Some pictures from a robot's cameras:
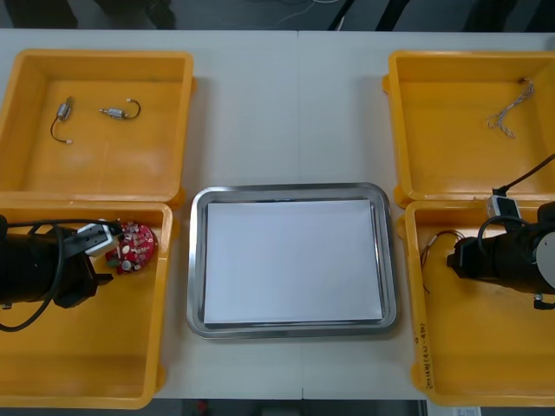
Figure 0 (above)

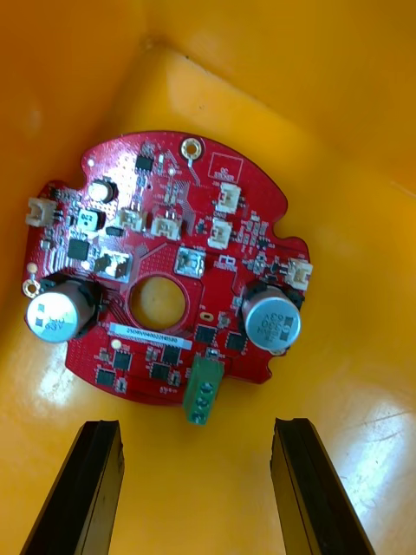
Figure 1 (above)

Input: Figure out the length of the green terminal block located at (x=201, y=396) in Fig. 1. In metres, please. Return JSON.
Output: {"result_m": 0.020}
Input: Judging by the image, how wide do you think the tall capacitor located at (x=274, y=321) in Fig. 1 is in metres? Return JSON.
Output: {"result_m": 0.018}
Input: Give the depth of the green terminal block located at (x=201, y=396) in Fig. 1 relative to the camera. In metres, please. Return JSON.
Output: {"result_m": 0.103}
